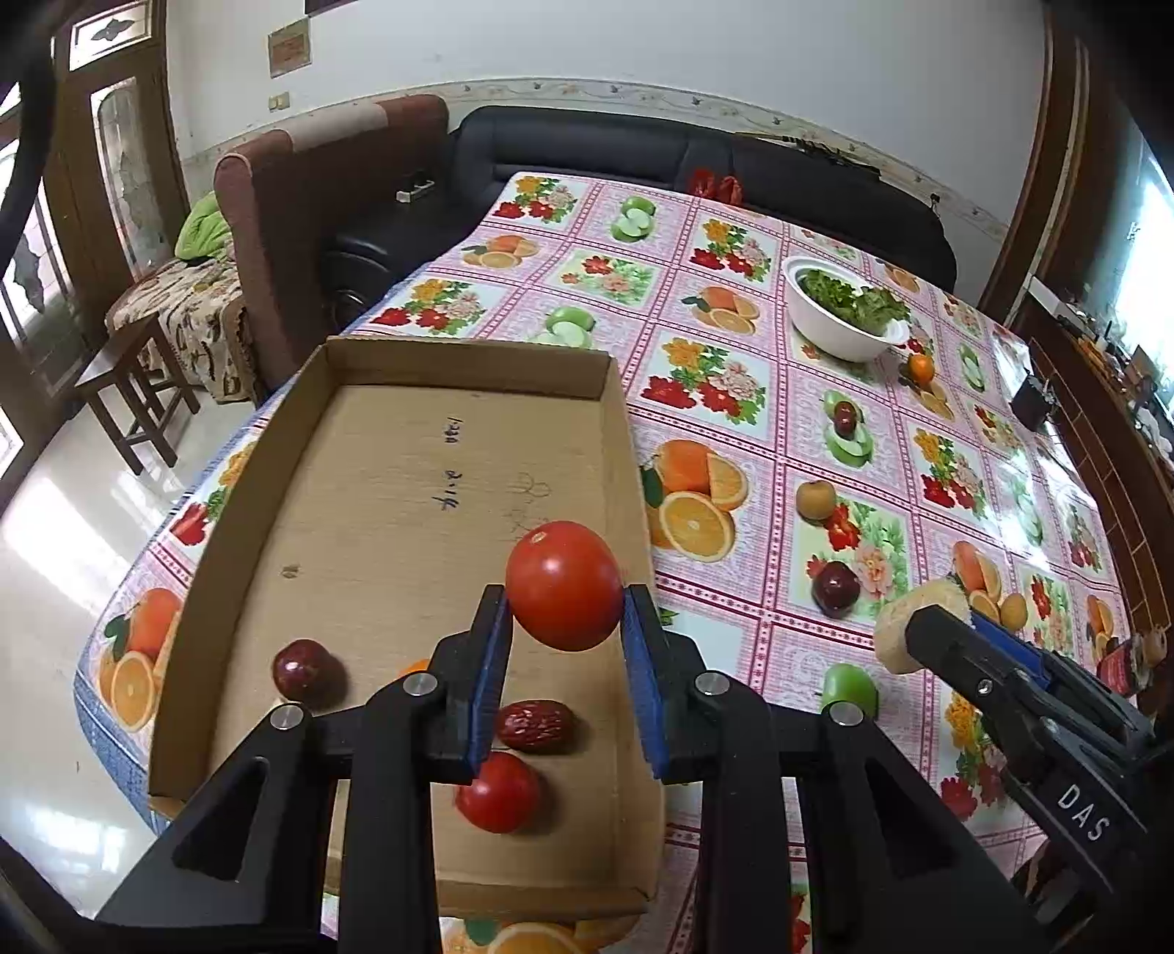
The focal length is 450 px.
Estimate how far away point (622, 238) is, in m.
0.47
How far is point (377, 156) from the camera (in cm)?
112.6
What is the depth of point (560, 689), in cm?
18.5
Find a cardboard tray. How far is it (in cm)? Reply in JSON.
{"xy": [470, 382], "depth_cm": 30.4}
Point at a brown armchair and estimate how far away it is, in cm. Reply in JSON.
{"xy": [309, 199], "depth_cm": 97.5}
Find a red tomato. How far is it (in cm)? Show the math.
Pixel: (563, 584)
Edges: (545, 524), (583, 651)
Apparent span = √((583 - 545)² + (651 - 524)²) = 133 px
True span ≈ 3.5 cm
Distance = focal length · true span / apparent span = 450 · 3.5 / 133 = 11.8 cm
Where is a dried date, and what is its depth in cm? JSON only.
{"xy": [536, 725], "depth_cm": 15.9}
